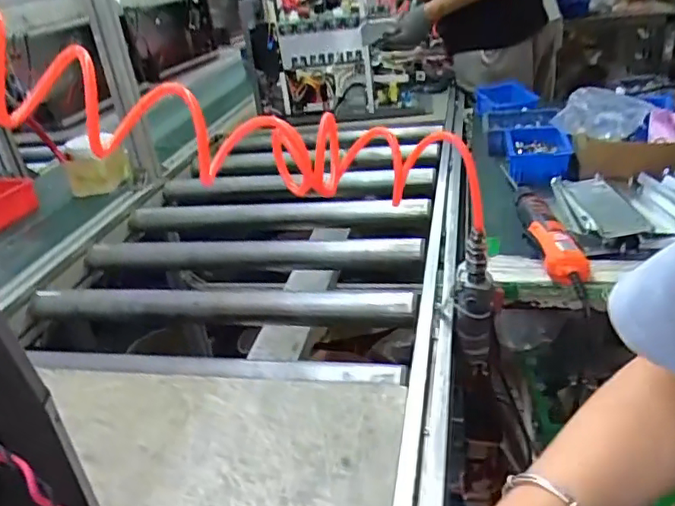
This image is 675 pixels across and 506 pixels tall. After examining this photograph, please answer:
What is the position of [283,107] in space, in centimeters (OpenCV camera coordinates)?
(-14.5, -38.9, 152.9)

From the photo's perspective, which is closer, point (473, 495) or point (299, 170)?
point (299, 170)

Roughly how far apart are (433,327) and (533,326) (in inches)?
15.89

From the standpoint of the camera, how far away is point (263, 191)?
1145mm

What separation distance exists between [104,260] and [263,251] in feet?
1.044

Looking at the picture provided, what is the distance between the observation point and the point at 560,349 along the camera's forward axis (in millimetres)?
964

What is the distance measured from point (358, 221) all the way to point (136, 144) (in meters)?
0.529

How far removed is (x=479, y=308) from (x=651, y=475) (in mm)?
287

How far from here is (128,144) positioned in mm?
1225

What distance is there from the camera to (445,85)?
1658 millimetres

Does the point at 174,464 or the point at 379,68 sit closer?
the point at 174,464

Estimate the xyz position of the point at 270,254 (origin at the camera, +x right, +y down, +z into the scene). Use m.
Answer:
(-0.109, 0.002, 0.930)

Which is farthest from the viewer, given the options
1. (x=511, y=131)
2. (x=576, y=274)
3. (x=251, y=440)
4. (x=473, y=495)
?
(x=511, y=131)

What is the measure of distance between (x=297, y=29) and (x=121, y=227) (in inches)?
28.11

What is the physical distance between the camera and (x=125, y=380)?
2.122 feet

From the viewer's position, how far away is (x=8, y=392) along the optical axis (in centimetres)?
34.9

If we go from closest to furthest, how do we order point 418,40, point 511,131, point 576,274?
point 576,274, point 511,131, point 418,40

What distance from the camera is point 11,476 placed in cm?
36.5

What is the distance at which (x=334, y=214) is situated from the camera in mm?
1037

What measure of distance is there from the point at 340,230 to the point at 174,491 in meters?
0.630

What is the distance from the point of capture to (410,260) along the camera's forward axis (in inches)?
35.28

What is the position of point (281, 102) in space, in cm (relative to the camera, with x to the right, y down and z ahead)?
(-14.8, -39.7, 151.1)

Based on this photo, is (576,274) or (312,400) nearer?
(312,400)
